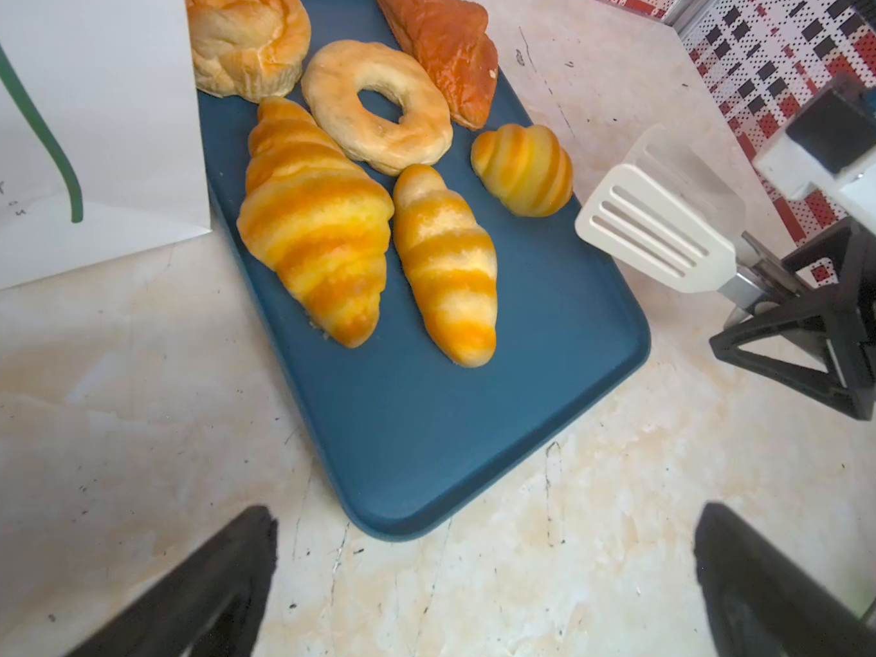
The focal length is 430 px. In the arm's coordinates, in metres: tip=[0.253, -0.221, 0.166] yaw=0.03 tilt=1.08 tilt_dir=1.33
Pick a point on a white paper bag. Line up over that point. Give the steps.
White paper bag: pixel (27, 67)
Spot straight below the gripper: (341, 555)
Error right in the picture ≈ -0.131 m
Error up in the picture ≈ 0.112 m
Picture right, in the arm's axes = (cos(yaw), sin(yaw)) = (cos(0.03), sin(0.03)) = (1.000, 0.030)
Picture up, in the arm's axes = (-sin(yaw), cos(yaw)) = (-0.030, 1.000)
Move = error right × picture right + error up × picture up = -0.131 × (1.000, 0.030) + 0.112 × (-0.030, 1.000) = (-0.134, 0.108) m
Target = tip + move = (0.253, -0.221) + (-0.134, 0.108) = (0.119, -0.113) m
Length of the move = √((-0.134)² + 0.108²) = 0.172 m
Lined up before moving (within 0.02 m)? 0.172 ≥ 0.02, so no
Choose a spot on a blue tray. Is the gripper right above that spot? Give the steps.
Blue tray: pixel (418, 426)
Spot straight below the gripper: (341, 555)
Error right in the picture ≈ 0.033 m
Error up in the picture ≈ 0.061 m
Picture right, in the arm's axes = (cos(yaw), sin(yaw)) = (cos(0.03), sin(0.03)) = (1.000, 0.030)
Picture up, in the arm's axes = (-sin(yaw), cos(yaw)) = (-0.030, 1.000)
Move = error right × picture right + error up × picture up = 0.033 × (1.000, 0.030) + 0.061 × (-0.030, 1.000) = (0.031, 0.062) m
Target = tip + move = (0.253, -0.221) + (0.031, 0.062) = (0.284, -0.159) m
Length of the move = √(0.031² + 0.062²) = 0.069 m
Lined up (within 0.02 m)? 0.069 ≥ 0.02, so no
